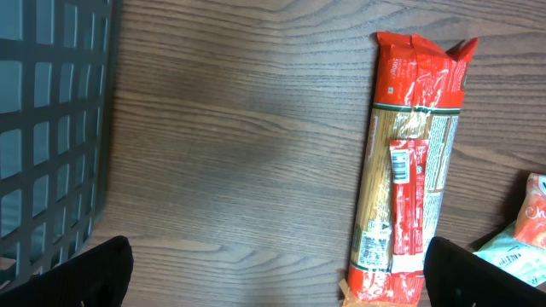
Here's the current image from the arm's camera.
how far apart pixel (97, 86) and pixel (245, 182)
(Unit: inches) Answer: 6.6 inches
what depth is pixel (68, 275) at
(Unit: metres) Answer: 0.068 metres
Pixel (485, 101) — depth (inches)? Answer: 11.2 inches
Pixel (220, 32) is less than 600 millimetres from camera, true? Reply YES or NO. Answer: YES
